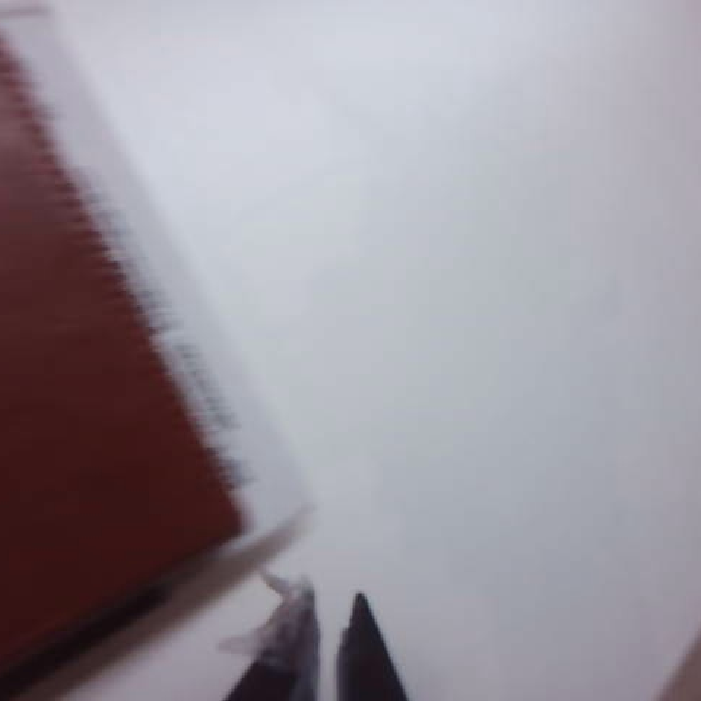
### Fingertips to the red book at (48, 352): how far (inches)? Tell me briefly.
Distance is 4.0 inches.

